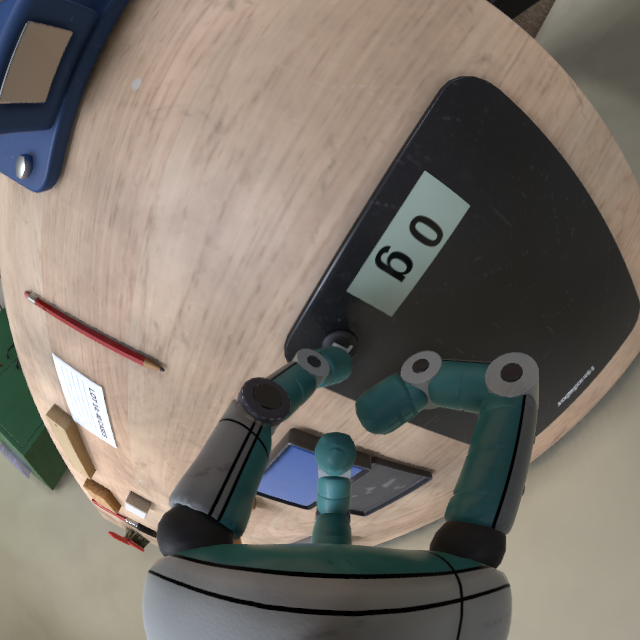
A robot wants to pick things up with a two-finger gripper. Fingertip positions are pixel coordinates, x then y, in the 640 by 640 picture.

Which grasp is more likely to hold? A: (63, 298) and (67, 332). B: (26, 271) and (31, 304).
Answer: A

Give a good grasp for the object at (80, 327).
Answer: [[76, 311], [82, 335]]

